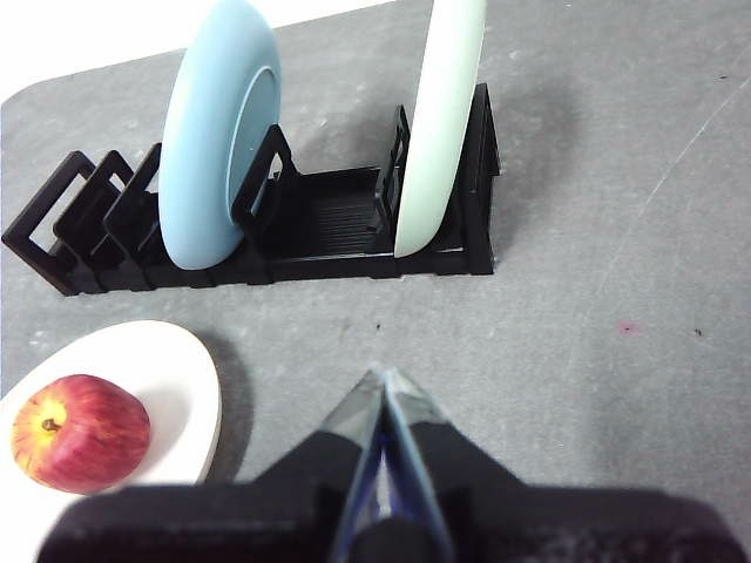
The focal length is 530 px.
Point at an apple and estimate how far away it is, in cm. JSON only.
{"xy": [79, 431], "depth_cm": 31.4}
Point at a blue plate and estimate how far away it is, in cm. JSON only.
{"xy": [217, 129], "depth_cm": 32.7}
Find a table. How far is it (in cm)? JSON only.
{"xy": [609, 293], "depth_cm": 34.4}
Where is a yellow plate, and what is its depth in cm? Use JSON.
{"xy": [176, 377], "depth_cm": 39.2}
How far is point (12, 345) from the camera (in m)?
0.493
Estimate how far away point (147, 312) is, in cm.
46.8
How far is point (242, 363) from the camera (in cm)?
40.0
